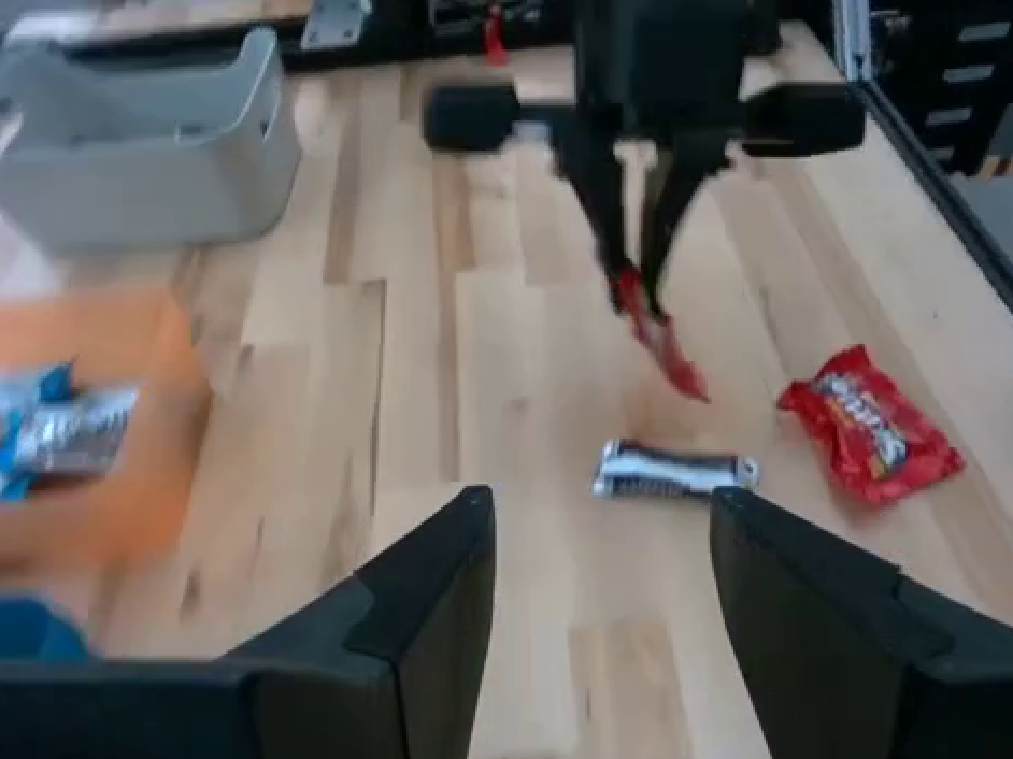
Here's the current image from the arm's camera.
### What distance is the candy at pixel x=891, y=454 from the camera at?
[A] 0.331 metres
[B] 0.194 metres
A

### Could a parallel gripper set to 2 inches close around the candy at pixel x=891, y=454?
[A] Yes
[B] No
B

